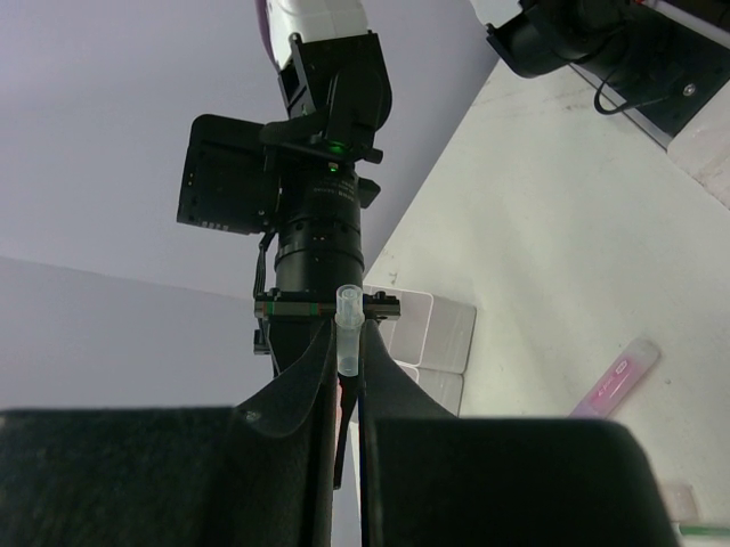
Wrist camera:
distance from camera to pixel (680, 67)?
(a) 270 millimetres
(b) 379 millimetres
(b) 379 millimetres
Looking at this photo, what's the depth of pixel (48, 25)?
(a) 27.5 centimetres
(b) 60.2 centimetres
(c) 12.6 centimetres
(b) 60.2 centimetres
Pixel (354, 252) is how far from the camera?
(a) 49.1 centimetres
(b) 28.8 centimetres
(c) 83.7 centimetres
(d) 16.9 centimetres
(b) 28.8 centimetres
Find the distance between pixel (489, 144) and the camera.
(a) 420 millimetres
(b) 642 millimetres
(b) 642 millimetres
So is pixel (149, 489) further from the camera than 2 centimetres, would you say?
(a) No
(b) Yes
(b) Yes
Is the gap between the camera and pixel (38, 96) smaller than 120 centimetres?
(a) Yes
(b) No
(a) Yes
